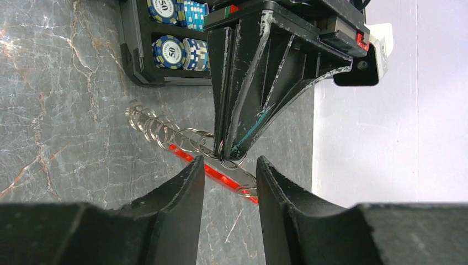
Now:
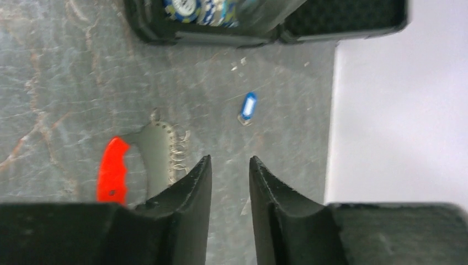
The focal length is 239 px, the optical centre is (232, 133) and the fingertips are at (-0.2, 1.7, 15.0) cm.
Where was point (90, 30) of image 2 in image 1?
[91, 76]
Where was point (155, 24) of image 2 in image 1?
[147, 71]
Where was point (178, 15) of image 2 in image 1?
[167, 63]
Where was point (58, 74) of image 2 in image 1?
[61, 112]
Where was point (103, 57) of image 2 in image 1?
[100, 97]
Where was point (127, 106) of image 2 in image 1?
[119, 139]
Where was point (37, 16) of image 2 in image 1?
[48, 66]
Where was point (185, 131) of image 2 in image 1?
[171, 162]
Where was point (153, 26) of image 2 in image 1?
[145, 73]
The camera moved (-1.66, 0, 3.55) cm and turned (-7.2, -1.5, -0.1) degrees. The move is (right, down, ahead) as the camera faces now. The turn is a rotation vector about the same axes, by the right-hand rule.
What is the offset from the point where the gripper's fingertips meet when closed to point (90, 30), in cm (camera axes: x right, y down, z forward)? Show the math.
In image 1: (91, 76)
Lens distortion: small
With the camera's turn undone = (91, 76) rotated by (7.2, 1.5, 0.1) degrees = (94, 44)
Parallax in y = 44 - 30 = 14 px
Pixels from centre = 44 - 133 = -89 px
Depth = (focal length · move down - pixels from centre · move ahead) / parallax = (239 · 0 - (-89) · 3.55) / 14 = (0 - (-315.95)) / 14 = 315.95 / 14 = 22.6 cm
Right of the camera ≈ -13.6 cm
Down from the camera ≈ -9.8 cm
From the fingertips = (right, down, depth) - fingertips = (-13.6, -9.8, 22.6) - (-0.2, 1.7, 15.0) = (-13.4, -11.5, 7.6) cm
If I closed now, would that point be between the fingertips? no
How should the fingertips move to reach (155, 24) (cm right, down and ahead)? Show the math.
In image 1: (147, 71)
Lens distortion: small, but the shift is too small to rely on once the turn is undone
Depth ≈ 21.7 cm
Right of the camera = (x - centre x) · depth / focal length = (155 - 232) · 21.7 / 239 = -7.0 cm
Down from the camera = (y - centre y) · depth / focal length = (24 - 133) · 21.7 / 239 = -9.9 cm
From the fingertips = (right, down, depth) - fingertips = (-7.0, -9.9, 21.7) - (-0.2, 1.7, 15.0) = (-6.8, -11.6, 6.7) cm
If I closed now, would that point be between the fingertips? no
